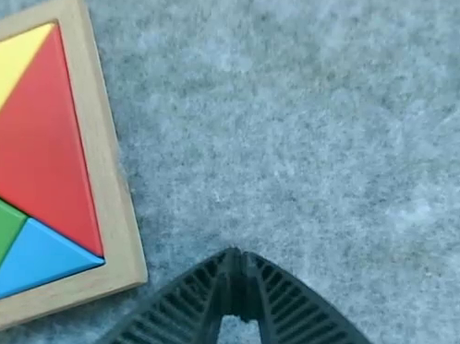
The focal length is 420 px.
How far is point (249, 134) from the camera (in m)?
0.155
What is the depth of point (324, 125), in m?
0.151
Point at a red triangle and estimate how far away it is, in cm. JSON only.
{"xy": [29, 160], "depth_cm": 15.5}
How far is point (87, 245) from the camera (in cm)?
14.4
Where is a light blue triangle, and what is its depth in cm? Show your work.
Position in the image: (41, 257)
Opposite edges: (23, 226), (42, 283)
Size in pixels = √((42 - 23)² + (283 - 226)²) = 60 px
True size ≈ 2.2 cm
Distance = focal length · true size / size in pixels = 420 · 2.2 / 60 = 15.4 cm
